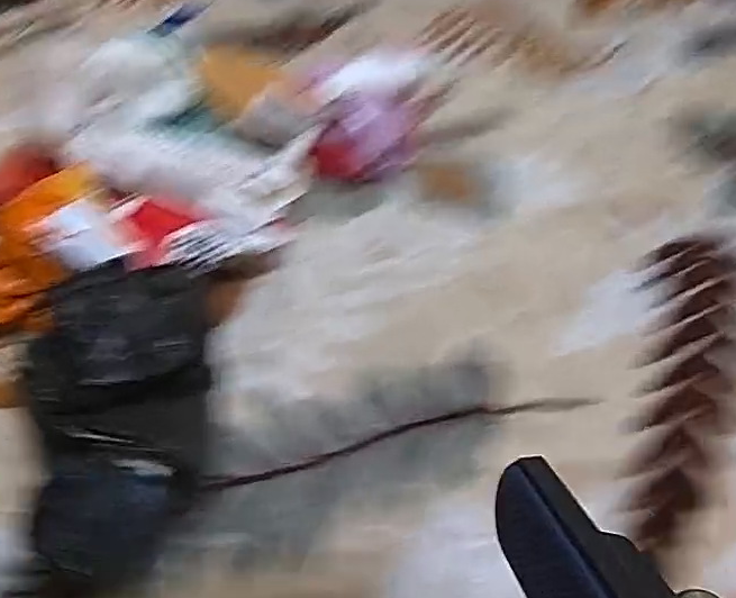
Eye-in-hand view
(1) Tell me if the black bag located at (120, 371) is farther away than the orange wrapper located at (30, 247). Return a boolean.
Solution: false
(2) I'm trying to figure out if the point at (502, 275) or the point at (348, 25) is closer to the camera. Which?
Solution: Closer: the point at (502, 275)
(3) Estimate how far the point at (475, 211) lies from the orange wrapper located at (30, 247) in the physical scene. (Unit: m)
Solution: About 0.21m apart.
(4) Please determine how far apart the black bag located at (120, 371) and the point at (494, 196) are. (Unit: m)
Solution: Around 0.22m.
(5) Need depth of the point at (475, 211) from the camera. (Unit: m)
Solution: 0.34m or so.
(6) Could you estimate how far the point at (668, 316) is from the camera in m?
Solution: Close to 0.27m.
